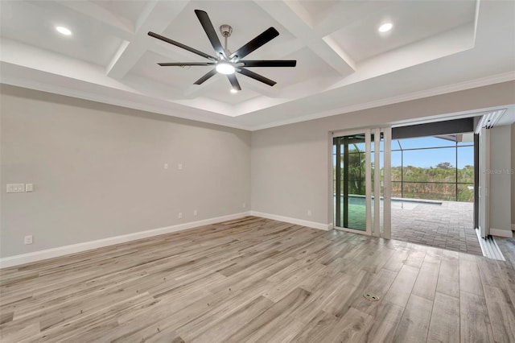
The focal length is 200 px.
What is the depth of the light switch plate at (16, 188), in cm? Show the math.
Endpoints: (6, 188), (24, 187)
Physical span ≈ 28.6 cm
Apparent span = √((24 − 6)² + (188 − 187)²) = 18 px
Distance from the camera = focal length × physical span ÷ apparent span = 200 × 28.6 ÷ 18 = 317.8 cm
